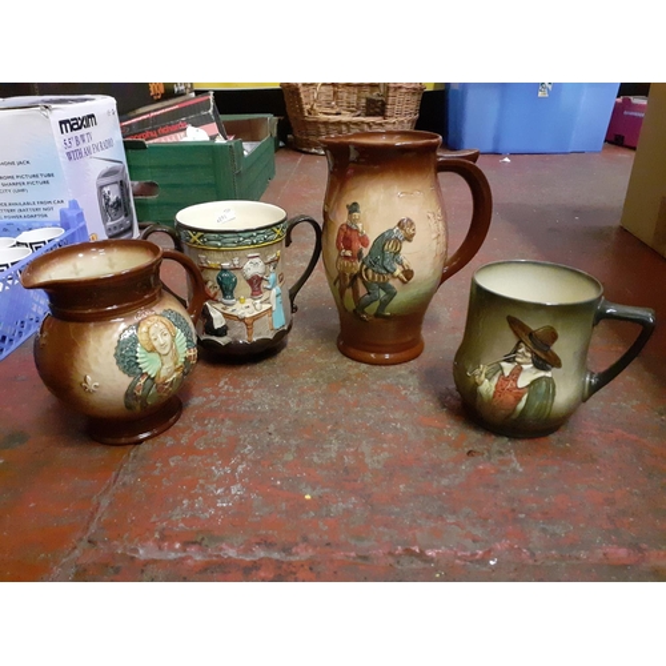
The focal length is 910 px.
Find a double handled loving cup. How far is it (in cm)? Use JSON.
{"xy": [241, 273], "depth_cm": 90.6}
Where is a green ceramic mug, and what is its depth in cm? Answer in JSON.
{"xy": [536, 345], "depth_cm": 81.2}
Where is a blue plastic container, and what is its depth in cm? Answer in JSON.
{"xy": [529, 116], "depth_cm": 192.6}
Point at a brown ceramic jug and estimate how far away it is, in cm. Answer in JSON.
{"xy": [392, 237], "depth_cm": 88.8}
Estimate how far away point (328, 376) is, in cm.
94.7
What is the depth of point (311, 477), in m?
0.822
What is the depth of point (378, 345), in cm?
95.9
